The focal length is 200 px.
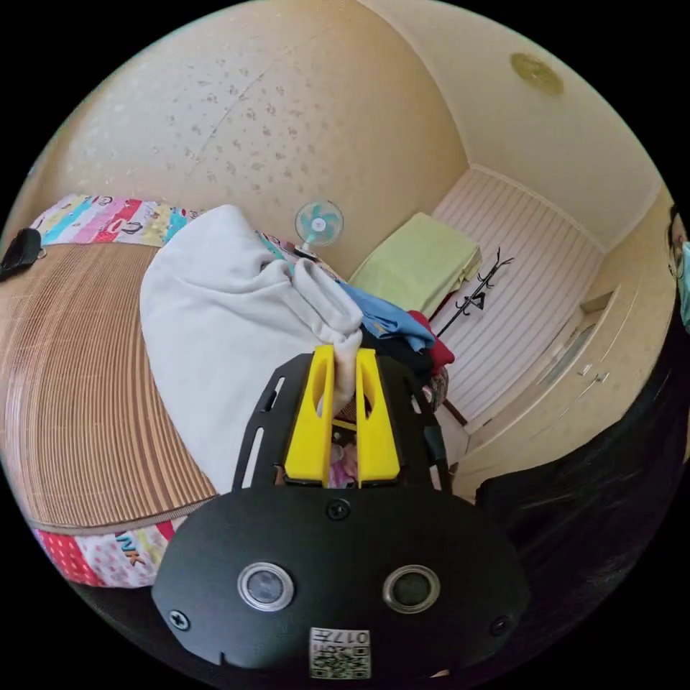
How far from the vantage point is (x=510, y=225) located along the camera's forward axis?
1.96 m

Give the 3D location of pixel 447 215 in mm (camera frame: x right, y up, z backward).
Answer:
(1509, 2066, -2447)

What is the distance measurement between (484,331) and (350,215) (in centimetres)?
219.7

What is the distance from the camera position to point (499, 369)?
228.8cm

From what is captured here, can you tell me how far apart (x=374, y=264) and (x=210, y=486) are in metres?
2.67

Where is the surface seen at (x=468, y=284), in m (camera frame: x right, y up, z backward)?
(1.613, 0.886, -2.338)

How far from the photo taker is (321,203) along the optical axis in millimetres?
1311

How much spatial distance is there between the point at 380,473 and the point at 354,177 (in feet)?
7.26

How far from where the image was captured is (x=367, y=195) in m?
1.74

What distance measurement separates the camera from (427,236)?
2175 millimetres

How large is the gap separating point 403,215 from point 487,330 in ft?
6.18

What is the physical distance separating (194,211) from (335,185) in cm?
121.0

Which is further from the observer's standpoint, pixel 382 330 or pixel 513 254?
pixel 513 254

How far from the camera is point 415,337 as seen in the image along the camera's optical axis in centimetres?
56.7

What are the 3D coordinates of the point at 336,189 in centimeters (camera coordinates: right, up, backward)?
(-10.5, 149.2, -151.5)

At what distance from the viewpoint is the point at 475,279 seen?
7.520 feet

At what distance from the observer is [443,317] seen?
256.3 cm

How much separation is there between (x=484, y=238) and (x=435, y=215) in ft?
2.74

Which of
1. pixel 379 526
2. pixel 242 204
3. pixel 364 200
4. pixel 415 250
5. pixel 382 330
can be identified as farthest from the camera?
pixel 415 250

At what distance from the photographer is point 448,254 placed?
2.05 m

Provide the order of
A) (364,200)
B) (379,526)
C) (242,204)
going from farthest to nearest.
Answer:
(364,200)
(242,204)
(379,526)

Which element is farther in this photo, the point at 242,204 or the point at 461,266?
the point at 461,266

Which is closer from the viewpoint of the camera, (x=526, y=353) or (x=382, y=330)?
(x=382, y=330)
